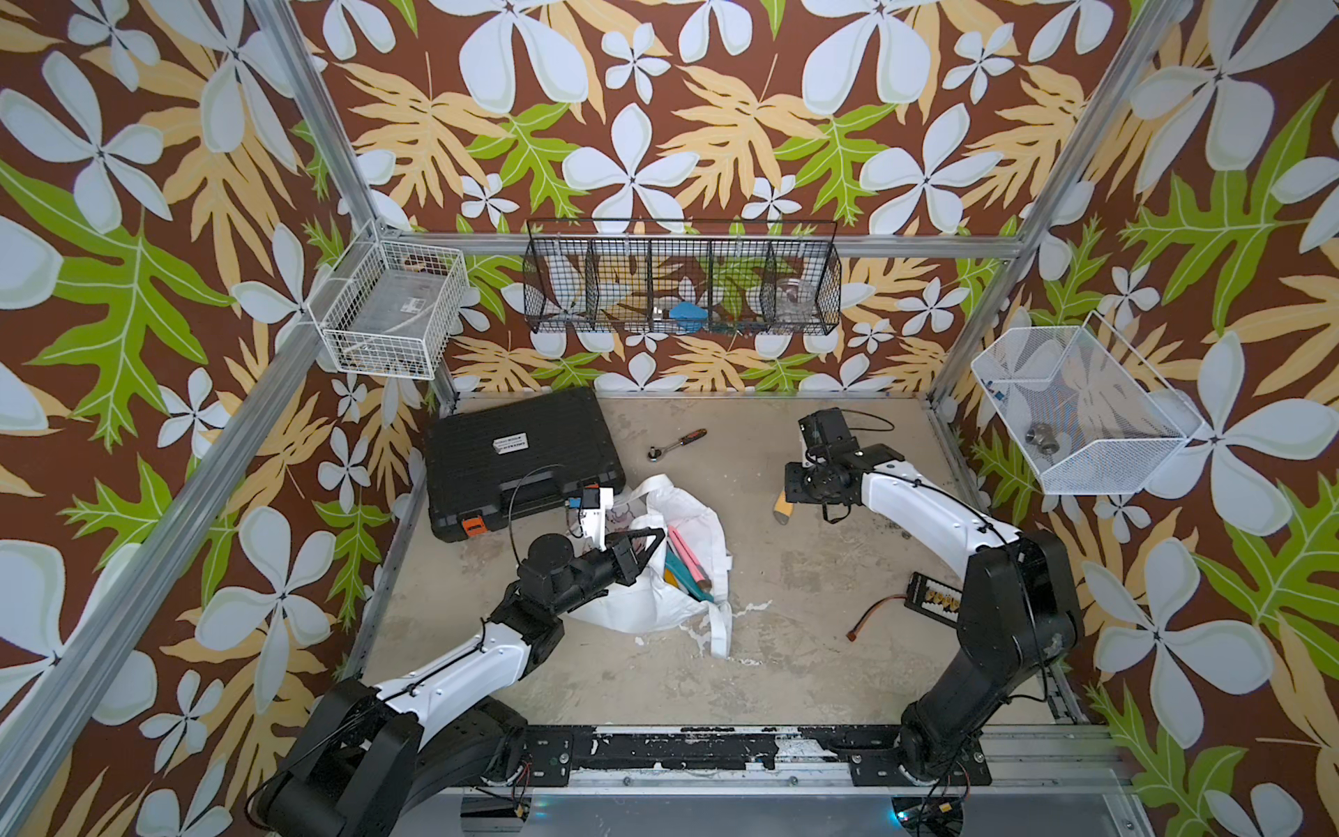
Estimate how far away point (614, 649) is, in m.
0.862
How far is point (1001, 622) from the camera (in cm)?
47.1
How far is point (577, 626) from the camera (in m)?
0.877
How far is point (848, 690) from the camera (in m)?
0.824
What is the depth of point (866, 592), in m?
0.927
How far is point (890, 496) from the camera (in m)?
0.610
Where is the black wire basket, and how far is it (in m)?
(595, 288), 1.005 m
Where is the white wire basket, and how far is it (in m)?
(392, 307), 0.865 m
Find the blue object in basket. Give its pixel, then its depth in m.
(690, 317), 0.961 m
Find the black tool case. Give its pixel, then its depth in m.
(492, 464), 1.022 m
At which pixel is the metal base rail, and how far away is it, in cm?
(593, 756), 76.5 cm
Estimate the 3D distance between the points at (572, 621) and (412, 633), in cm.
28.1
